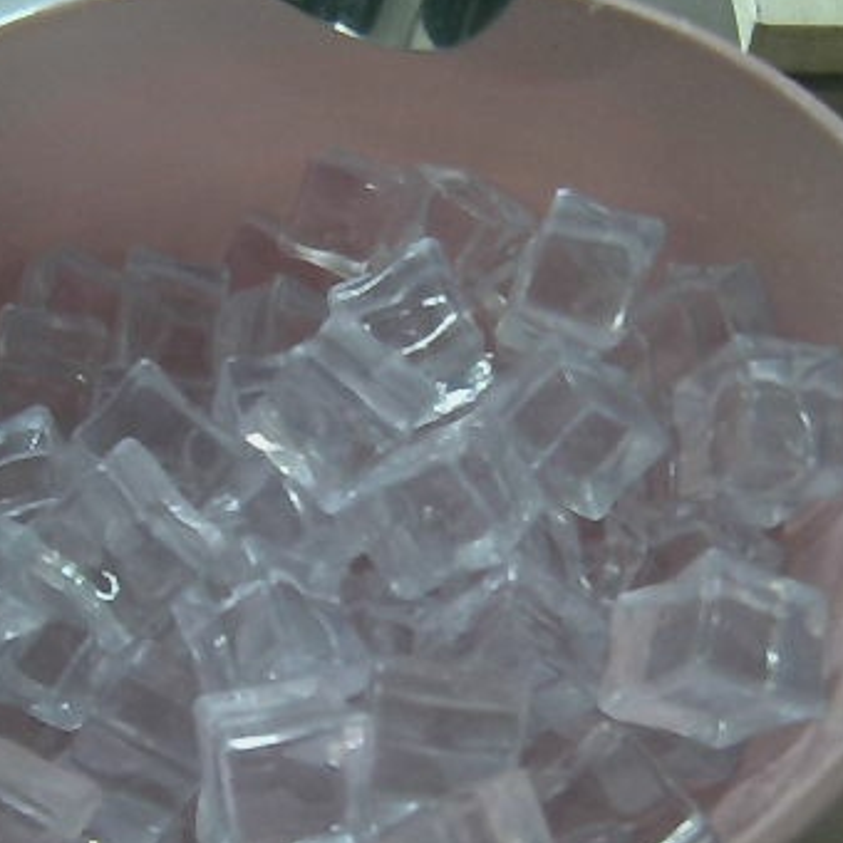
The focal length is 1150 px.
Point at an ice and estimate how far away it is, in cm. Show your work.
Pixel: (705, 690)
Endpoints: (613, 632), (821, 664)
Size in the image = √((821 − 613)² + (664 − 632)²) = 210 px
Physical size ≈ 2.8 cm
Distance = focal length × physical size / size in the image = 1150 × 2.8 / 210 = 15.3 cm
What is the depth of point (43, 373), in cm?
23.2
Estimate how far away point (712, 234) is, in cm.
22.5
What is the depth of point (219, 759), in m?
0.166
